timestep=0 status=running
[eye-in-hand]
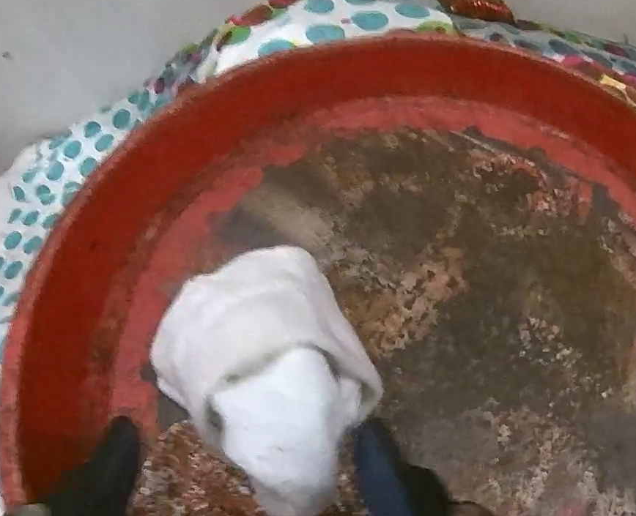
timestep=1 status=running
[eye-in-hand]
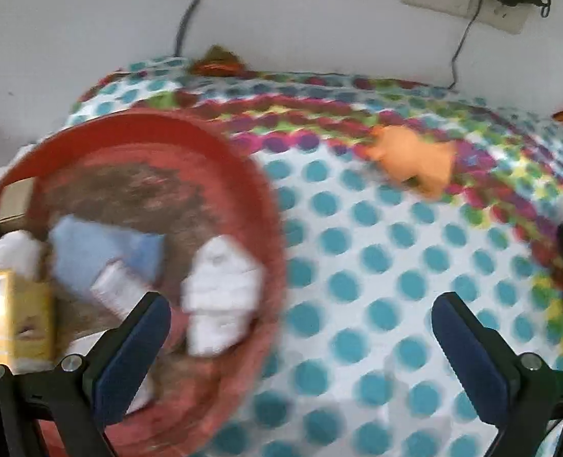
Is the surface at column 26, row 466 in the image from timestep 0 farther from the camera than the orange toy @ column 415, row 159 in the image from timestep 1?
no
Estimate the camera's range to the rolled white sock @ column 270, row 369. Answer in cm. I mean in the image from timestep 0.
about 10.1 cm
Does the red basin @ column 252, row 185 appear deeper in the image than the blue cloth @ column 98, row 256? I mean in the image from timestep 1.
yes
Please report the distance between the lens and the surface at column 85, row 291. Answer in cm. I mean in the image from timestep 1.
about 19.3 cm
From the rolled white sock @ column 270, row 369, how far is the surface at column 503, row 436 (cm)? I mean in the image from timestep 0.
about 8.9 cm
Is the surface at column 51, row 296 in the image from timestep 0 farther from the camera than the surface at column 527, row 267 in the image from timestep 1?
no
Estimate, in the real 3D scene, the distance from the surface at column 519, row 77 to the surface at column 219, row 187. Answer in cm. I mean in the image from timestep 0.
about 17.5 cm
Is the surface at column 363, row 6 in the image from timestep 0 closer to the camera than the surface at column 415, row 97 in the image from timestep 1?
yes
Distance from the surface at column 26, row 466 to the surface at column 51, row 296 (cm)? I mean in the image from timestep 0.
about 6.4 cm
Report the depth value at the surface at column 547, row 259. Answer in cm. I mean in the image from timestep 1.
about 21.5 cm
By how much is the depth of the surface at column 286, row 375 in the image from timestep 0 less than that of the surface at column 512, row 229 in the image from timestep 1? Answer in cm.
13.7 cm
